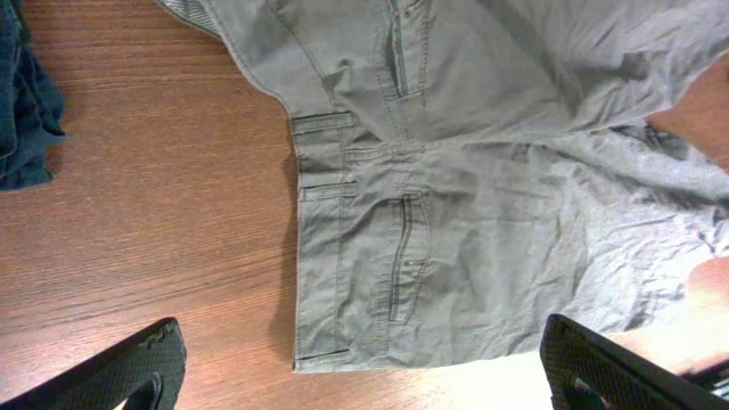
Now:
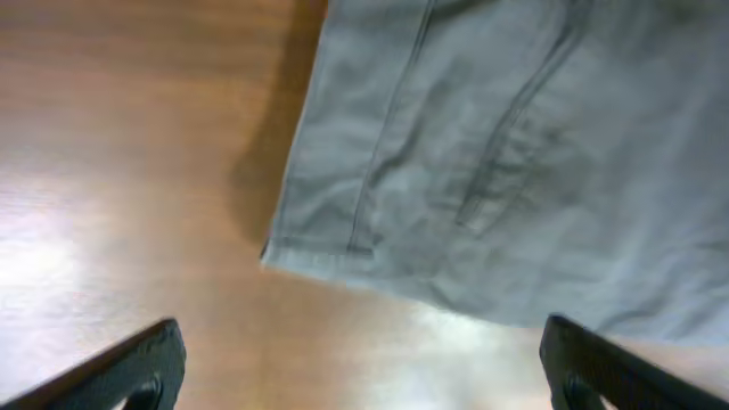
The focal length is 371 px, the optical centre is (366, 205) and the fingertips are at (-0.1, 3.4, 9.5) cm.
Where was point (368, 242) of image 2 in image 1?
[345, 345]
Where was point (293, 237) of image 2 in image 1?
[307, 354]
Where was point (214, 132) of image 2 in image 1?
[257, 315]
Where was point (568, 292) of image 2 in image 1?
[473, 336]
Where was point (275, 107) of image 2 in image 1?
[283, 296]
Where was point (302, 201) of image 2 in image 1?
[307, 335]
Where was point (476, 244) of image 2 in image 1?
[405, 327]
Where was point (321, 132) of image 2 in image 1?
[308, 301]
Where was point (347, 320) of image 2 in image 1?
[350, 391]
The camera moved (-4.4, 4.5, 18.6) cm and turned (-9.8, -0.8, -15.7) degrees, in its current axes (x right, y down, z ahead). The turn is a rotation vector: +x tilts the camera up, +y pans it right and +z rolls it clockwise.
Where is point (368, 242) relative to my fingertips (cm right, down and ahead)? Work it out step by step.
Match in image 1: (345, 345)
Lens distortion: small
Corrected for the turn = (345, 345) rotated by (9.8, 0.8, 15.7) degrees = (324, 267)
Shift in x = 324 - 368 = -44 px
Pixels from centre = 324 - 366 = -42 px
Depth = (focal length * move right - pixels from centre * move ahead) / shift = (371 * (-4.4) - (-42) * 18.6) / (-44) = (-1632.4 - (-781.2)) / (-44) = -851.2 / (-44) = 19.3 cm
Right of the camera = (x - centre x) * depth / focal length = (368 - 366) * 19.3 / 371 = 0.1 cm
Down from the camera = (y - centre y) * depth / focal length = (242 - 205) * 19.3 / 371 = 1.9 cm
From the fingertips = (right, down, depth) - fingertips = (0.1, 1.9, 19.3) - (-0.1, 3.4, 9.5) = (0.2, -1.5, 9.8) cm
Is that point where the fingertips would close? no
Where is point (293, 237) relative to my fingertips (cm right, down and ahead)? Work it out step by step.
Match in image 1: (307, 354)
Lens distortion: small
Corrected for the turn = (307, 354) rotated by (9.8, 0.8, 15.7) degrees = (287, 266)
Shift in y = 266 - 237 = 29 px
Pixels from centre = 266 - 205 = 61 px
Depth = (focal length * move down - pixels from centre * move ahead) / shift = (371 * 4.5 - 61 * 18.6) / 29 = (1669.5 - 1134.6) / 29 = 534.9 / 29 = 18.4 cm
Right of the camera = (x - centre x) * depth / focal length = (293 - 366) * 18.4 / 371 = -3.6 cm
Down from the camera = (y - centre y) * depth / focal length = (237 - 205) * 18.4 / 371 = 1.6 cm
From the fingertips = (right, down, depth) - fingertips = (-3.6, 1.6, 18.4) - (-0.1, 3.4, 9.5) = (-3.5, -1.8, 8.9) cm
Is that point where the fingertips would close? no
